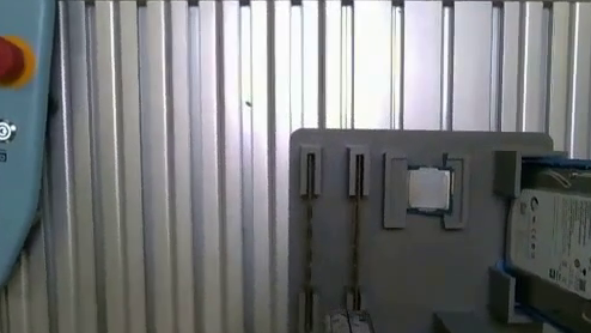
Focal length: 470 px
For the small square chip to reach the grey holder at <408, 286>, which vertical direction in the image does it need to move?
Down.
If the gripper fingers can only open to 0.022 m, is the small square chip too wide to fit between them? Answer yes or no.
Yes.
Which horizontal direction must the small square chip itself travel to be centred in the picture?
Left.
Give the horizontal direction the grey holder at <408, 286> has to move in to be centred in the image.
Left.
